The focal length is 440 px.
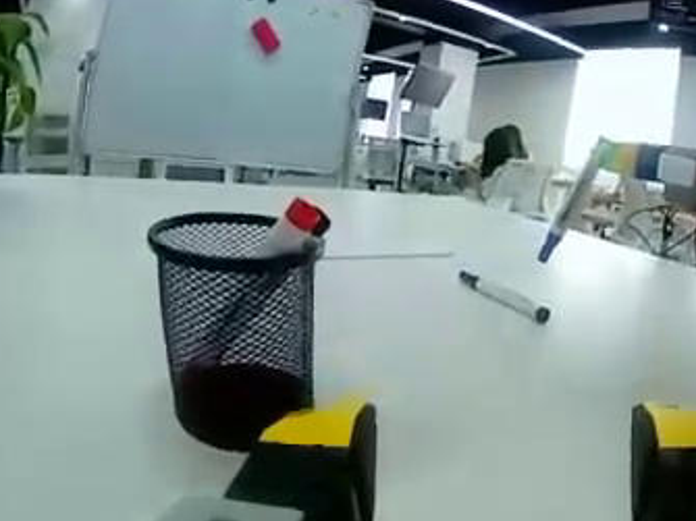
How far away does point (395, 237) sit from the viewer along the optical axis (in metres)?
0.695

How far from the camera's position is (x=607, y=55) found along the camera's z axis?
4.320 m

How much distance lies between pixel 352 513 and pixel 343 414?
0.029m

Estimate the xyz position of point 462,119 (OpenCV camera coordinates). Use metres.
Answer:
(1.631, -2.092, 6.106)

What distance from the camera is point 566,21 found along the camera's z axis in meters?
4.209

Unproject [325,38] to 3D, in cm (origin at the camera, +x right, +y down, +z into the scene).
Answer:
(-11.4, -70.6, 131.1)

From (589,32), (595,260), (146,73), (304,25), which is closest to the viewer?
(595,260)

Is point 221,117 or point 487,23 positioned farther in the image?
point 487,23

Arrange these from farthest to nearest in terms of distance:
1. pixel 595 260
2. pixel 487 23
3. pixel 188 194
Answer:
pixel 487 23, pixel 188 194, pixel 595 260

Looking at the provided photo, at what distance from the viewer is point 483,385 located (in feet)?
0.913

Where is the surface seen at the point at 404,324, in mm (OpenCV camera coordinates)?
(47, 55, 372)

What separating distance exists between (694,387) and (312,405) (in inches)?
11.08

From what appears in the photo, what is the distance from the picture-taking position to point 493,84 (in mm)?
5878

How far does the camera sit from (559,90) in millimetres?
4982

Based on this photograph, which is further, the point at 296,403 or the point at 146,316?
the point at 146,316

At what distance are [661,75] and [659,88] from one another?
6.39 inches

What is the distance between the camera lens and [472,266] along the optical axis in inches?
22.18

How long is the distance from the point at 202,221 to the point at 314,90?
1231mm

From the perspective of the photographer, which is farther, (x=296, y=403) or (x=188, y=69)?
(x=188, y=69)

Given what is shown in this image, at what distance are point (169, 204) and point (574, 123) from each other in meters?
5.375

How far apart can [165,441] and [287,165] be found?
127.6 centimetres

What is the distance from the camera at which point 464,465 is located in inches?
7.93

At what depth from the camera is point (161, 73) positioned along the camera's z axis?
117.7cm
